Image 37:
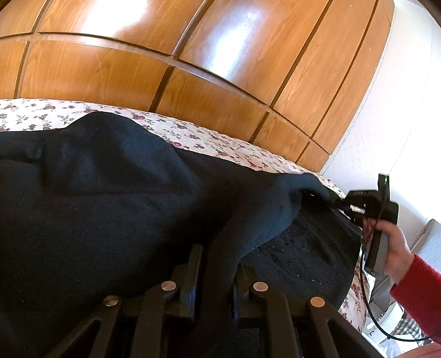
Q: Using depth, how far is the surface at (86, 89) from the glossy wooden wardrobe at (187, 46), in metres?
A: It's about 0.268 meters.
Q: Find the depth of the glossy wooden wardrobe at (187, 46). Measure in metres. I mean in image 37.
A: It's 0.391 meters away.
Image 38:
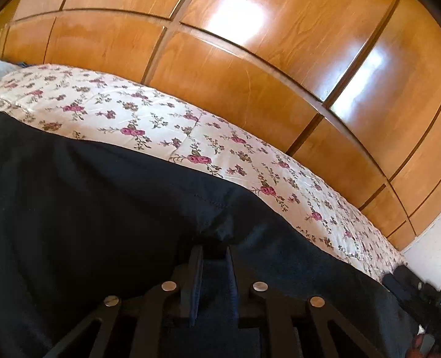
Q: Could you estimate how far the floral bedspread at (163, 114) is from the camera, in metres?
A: Roughly 0.263 meters from the viewpoint.
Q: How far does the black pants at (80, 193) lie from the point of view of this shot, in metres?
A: The depth is 0.089 meters.
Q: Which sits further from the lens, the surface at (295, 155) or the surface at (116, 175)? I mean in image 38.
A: The surface at (295, 155) is more distant.
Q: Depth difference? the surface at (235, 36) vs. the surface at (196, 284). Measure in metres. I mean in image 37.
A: The surface at (235, 36) is 0.343 meters farther back.
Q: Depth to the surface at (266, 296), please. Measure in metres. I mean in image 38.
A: Its depth is about 0.067 meters.
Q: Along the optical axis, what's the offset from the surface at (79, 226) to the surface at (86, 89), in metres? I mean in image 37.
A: Around 0.231 meters deeper.
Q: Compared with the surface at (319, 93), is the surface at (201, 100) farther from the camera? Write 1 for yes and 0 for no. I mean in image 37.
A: 0
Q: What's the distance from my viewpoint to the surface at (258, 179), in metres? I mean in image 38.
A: Approximately 0.253 meters.
